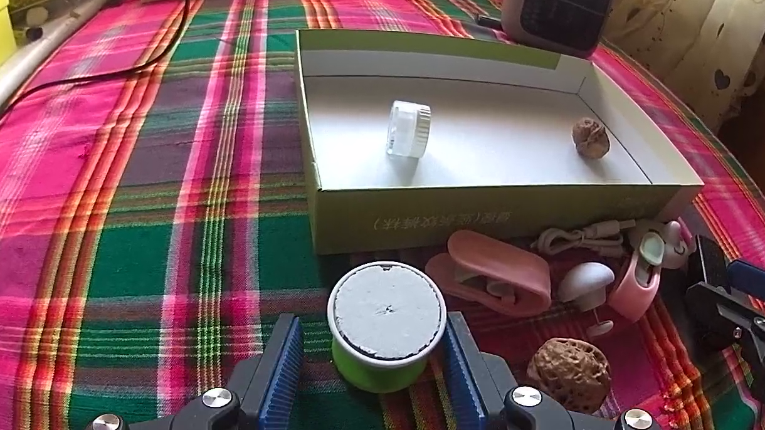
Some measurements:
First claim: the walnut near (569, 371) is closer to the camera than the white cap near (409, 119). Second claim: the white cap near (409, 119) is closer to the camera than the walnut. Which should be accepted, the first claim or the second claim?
the first claim
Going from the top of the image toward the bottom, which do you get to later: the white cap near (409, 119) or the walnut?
the walnut
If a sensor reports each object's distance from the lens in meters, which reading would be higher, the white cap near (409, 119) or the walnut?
the white cap
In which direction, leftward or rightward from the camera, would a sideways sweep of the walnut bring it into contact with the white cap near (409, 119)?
leftward
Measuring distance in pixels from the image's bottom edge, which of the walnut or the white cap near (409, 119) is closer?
the walnut
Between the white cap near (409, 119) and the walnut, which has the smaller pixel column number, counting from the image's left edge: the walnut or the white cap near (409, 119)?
the white cap
